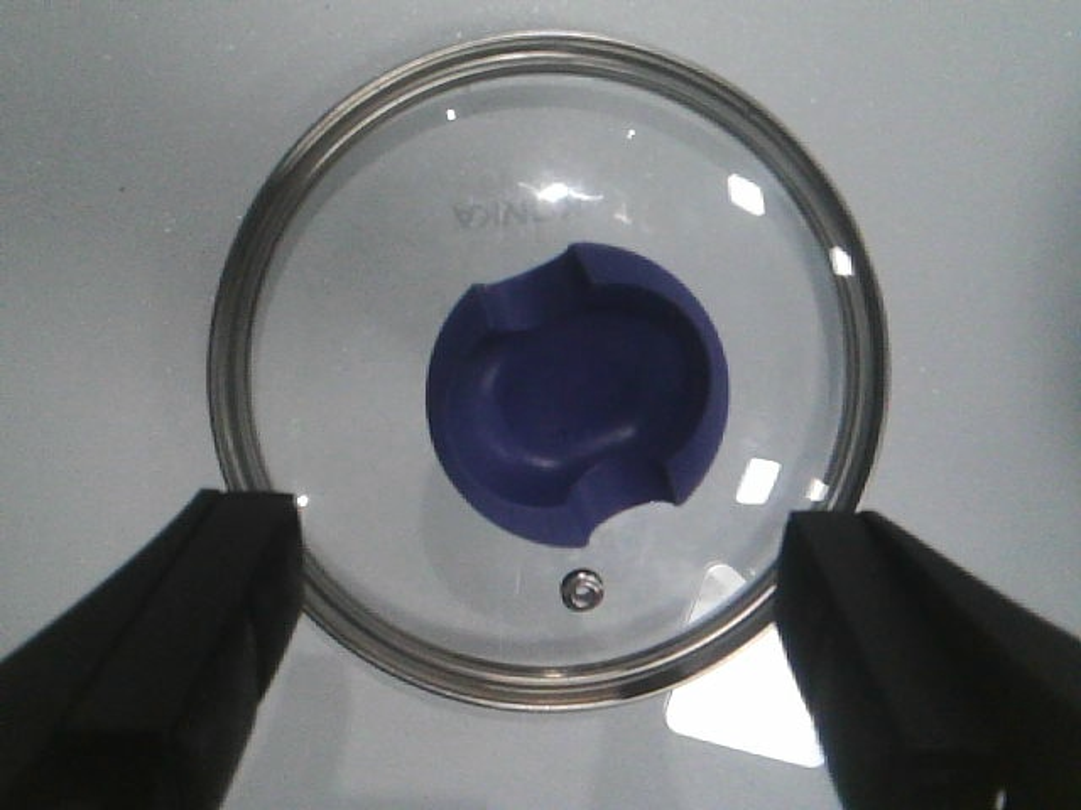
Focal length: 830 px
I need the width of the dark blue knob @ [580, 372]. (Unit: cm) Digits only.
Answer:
6.2
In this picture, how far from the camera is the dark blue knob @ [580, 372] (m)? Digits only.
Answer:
0.172
